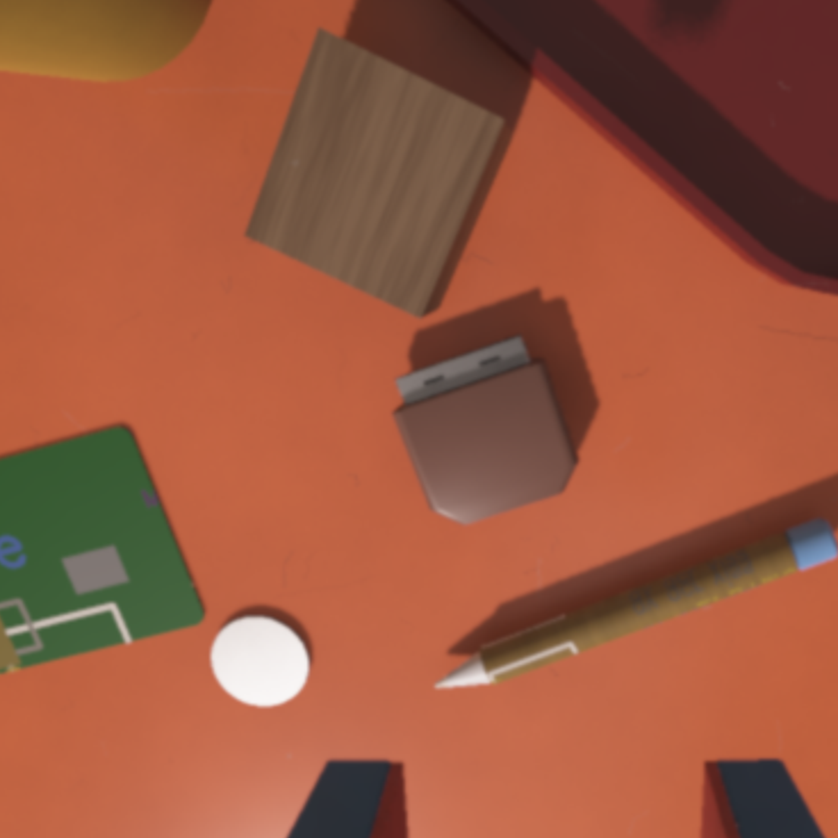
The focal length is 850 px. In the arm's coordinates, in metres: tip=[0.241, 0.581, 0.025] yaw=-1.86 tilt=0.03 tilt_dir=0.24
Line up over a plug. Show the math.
Plug: pixel (486, 431)
Spot straight below the gripper: (557, 574)
Offset right in the picture ≈ -0.016 m
Offset up in the picture ≈ 0.039 m
Picture right, in the arm's axes = (cos(yaw), sin(yaw)) = (cos(-1.86), sin(-1.86)) = (-0.285, -0.958)
Picture up, in the arm's axes = (-sin(yaw), cos(yaw)) = (0.958, -0.285)
Move = offset right × picture right + offset up × picture up = -0.016 × (-0.285, -0.958) + 0.039 × (0.958, -0.285) = (0.042, 0.004) m
New position = tip + move = (0.241, 0.581) + (0.042, 0.004) = (0.283, 0.585) m
Distance to move = √(0.042² + 0.004²) = 0.042 m
Lined up before the move (within 0.02 m)? 0.042 ≥ 0.02, so no
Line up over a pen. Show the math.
Pen: pixel (650, 604)
Spot straight below the gripper: (557, 574)
Offset right in the picture ≈ 0.023 m
Offset up in the picture ≈ -0.005 m
Picture right, in the arm's axes = (cos(yaw), sin(yaw)) = (cos(-1.86), sin(-1.86)) = (-0.285, -0.958)
Picture up, in the arm's axes = (-sin(yaw), cos(yaw)) = (0.958, -0.285)
Move = offset right × picture right + offset up × picture up = 0.023 × (-0.285, -0.958) + (-0.005) × (0.958, -0.285) = (-0.011, -0.021) m
New position = tip + move = (0.241, 0.581) + (-0.011, -0.021) = (0.230, 0.560) m
Distance to move = √((-0.011)² + (-0.021)²) = 0.024 m
Lined up before the move (within 0.02 m)? 0.024 ≥ 0.02, so no
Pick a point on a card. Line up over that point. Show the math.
Card: pixel (14, 561)
Spot straight below the gripper: (557, 574)
Offset right in the picture ≈ -0.137 m
Offset up in the picture ≈ 0.004 m
Picture right, in the arm's axes = (cos(yaw), sin(yaw)) = (cos(-1.86), sin(-1.86)) = (-0.285, -0.958)
Picture up, in the arm's axes = (-sin(yaw), cos(yaw)) = (0.958, -0.285)
Move = offset right × picture right + offset up × picture up = -0.137 × (-0.285, -0.958) + 0.004 × (0.958, -0.285) = (0.043, 0.130) m
New position = tip + move = (0.241, 0.581) + (0.043, 0.130) = (0.284, 0.711) m
Distance to move = √(0.043² + 0.130²) = 0.137 m
Lined up before the move (within 0.02 m)? 0.137 ≥ 0.02, so no
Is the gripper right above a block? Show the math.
Block: pixel (379, 176)
Spot straight below the gripper: (557, 574)
Offset right in the picture ≈ -0.033 m
Offset up in the picture ≈ 0.093 m
Picture right, in the arm's axes = (cos(yaw), sin(yaw)) = (cos(-1.86), sin(-1.86)) = (-0.285, -0.958)
Picture up, in the arm's axes = (-sin(yaw), cos(yaw)) = (0.958, -0.285)
Move = offset right × picture right + offset up × picture up = -0.033 × (-0.285, -0.958) + 0.093 × (0.958, -0.285) = (0.098, 0.005) m
New position = tip + move = (0.241, 0.581) + (0.098, 0.005) = (0.339, 0.586) m
Distance to move = √(0.098² + 0.005²) = 0.098 m
Lined up (within 0.02 m)? 0.098 ≥ 0.02, so no
